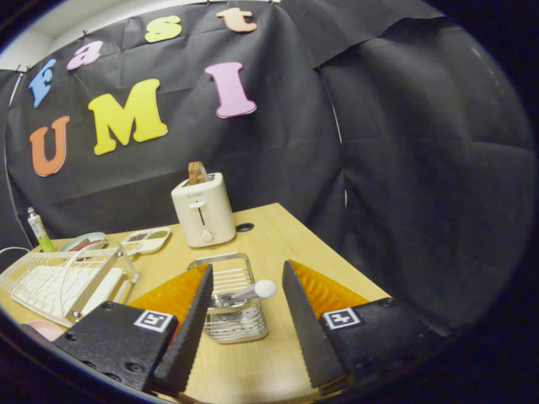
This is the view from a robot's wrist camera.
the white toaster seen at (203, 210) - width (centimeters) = 11.8
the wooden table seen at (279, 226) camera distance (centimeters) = 45.9
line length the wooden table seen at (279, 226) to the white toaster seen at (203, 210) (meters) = 0.183
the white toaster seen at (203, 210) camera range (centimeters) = 40.0
